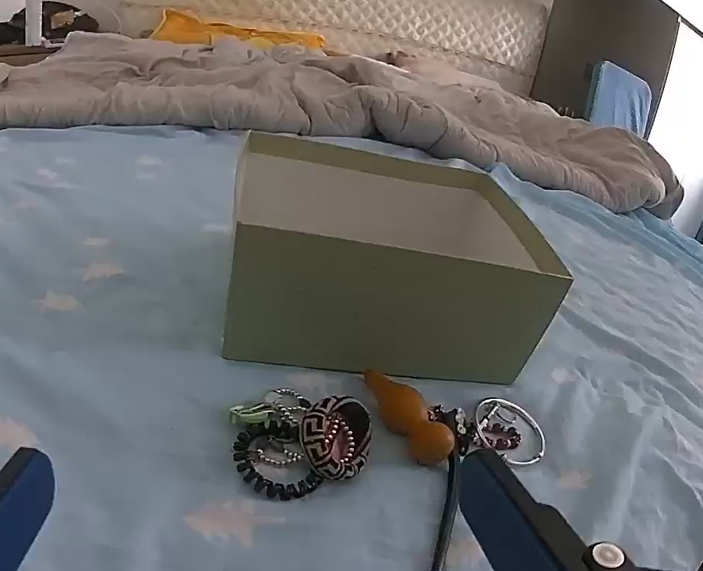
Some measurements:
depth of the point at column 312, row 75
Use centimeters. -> 92.7 cm
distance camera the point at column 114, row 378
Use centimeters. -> 27.4 cm
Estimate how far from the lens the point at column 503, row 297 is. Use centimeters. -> 31.7 cm
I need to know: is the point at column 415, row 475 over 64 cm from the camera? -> no
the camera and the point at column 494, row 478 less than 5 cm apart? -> no
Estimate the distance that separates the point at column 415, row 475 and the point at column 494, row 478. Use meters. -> 0.194 m
